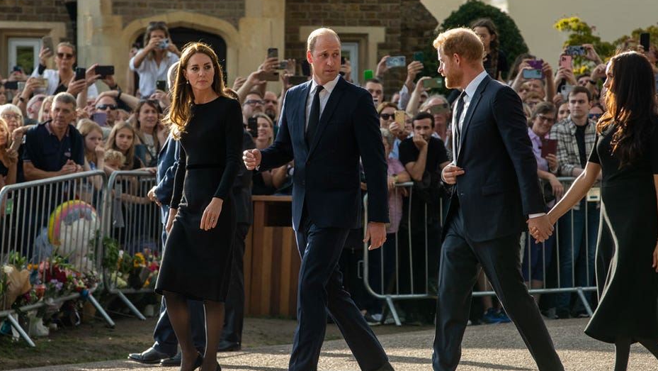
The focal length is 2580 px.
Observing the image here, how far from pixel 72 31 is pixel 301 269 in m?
36.2

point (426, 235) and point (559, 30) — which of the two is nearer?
point (426, 235)

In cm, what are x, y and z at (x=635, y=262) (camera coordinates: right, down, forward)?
(153, 38, 1284)

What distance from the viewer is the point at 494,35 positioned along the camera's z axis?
23765mm

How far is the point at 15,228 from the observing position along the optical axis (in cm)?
1988

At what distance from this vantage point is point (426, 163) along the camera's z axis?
74.3 feet

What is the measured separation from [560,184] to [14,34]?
28427mm

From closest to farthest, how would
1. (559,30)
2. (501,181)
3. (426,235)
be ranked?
(501,181), (426,235), (559,30)

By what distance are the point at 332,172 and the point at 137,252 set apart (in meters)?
9.69

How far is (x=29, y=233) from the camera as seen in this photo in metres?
20.3

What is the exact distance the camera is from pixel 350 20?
5067cm

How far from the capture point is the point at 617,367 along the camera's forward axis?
41.9ft

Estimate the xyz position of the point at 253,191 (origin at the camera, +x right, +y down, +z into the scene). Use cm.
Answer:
(-70, 6, 2383)

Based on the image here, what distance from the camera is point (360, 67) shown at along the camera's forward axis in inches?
2017

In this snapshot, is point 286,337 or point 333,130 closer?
point 333,130

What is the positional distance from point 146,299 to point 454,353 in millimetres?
10544

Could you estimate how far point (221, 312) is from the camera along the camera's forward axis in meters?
14.4

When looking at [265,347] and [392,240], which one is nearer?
[265,347]

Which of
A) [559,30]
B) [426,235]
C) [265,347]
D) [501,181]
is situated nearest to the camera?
[501,181]

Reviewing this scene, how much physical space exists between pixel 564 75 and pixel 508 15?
85.3 feet

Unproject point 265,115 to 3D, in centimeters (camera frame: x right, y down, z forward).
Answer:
(-59, -65, 2396)

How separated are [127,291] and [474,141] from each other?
32.7ft

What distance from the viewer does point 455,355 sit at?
42.3ft
